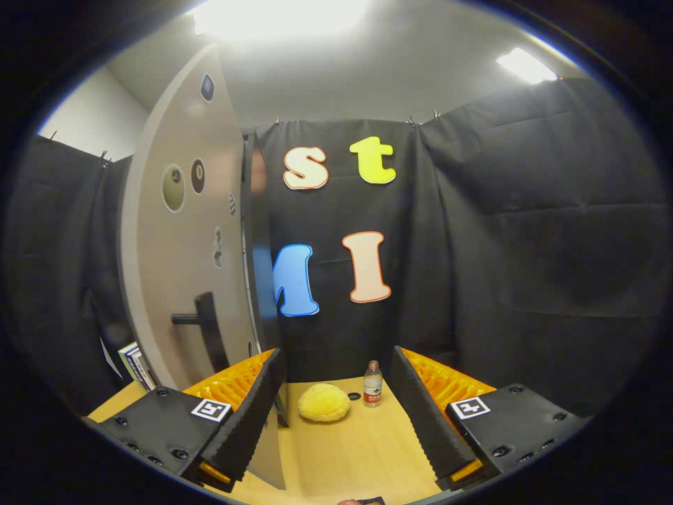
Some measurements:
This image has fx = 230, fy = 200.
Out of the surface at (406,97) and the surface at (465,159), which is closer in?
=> surface at (465,159)
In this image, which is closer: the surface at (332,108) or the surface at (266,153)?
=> surface at (266,153)
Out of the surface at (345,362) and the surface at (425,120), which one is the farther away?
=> surface at (425,120)
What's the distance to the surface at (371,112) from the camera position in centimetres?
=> 98.0
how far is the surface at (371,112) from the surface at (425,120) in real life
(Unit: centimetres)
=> 27.9
